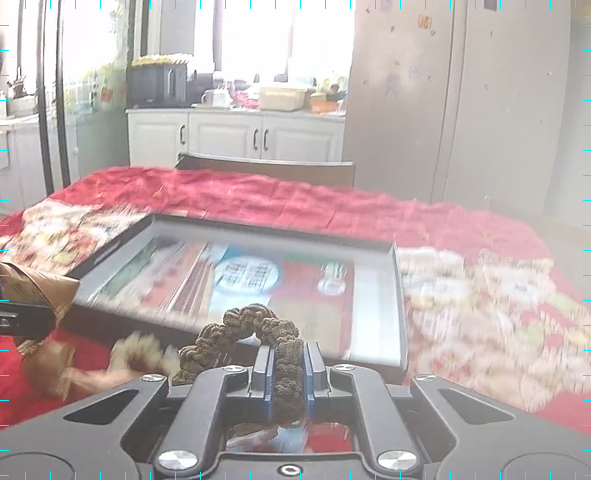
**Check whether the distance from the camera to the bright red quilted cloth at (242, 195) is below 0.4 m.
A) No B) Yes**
A

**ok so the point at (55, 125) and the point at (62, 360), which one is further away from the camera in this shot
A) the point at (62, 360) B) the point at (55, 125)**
B

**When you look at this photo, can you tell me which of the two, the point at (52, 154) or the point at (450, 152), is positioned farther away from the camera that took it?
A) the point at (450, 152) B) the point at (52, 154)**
B

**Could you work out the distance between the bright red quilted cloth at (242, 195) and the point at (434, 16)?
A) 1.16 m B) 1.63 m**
A

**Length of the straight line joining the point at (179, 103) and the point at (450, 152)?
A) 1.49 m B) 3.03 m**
A

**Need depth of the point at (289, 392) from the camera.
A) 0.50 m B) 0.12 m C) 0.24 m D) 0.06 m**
B

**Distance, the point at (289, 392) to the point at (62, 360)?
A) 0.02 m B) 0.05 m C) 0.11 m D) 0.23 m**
D

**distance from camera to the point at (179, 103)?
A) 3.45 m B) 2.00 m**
B

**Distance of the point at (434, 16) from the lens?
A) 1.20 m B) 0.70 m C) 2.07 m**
A

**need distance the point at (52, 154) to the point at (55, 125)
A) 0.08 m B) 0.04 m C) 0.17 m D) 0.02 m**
C

